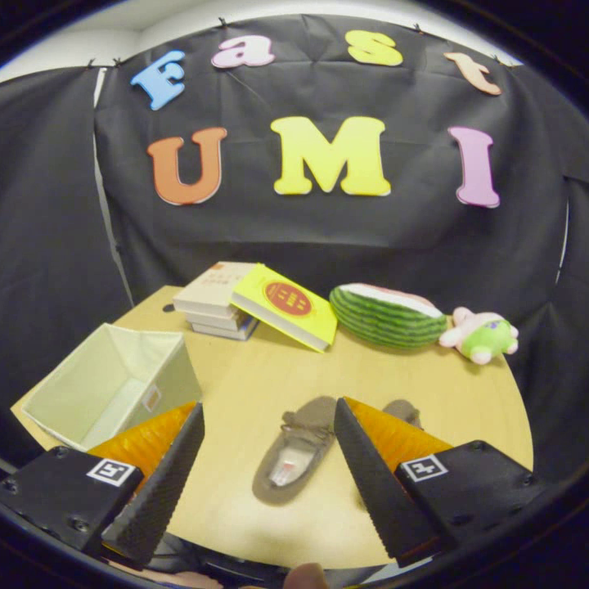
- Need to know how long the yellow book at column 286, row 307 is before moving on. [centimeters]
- 27.1 centimeters or so.
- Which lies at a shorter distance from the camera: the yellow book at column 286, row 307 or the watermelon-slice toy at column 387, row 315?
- The watermelon-slice toy sits closer.
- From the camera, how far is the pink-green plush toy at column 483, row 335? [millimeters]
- Looks like 420 millimeters.
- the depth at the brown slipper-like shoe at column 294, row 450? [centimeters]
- 33.9 centimeters or so.
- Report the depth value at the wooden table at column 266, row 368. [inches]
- Depth: 22.6 inches.
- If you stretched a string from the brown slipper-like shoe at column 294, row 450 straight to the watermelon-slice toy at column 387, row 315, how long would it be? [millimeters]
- Somewhere around 372 millimeters.
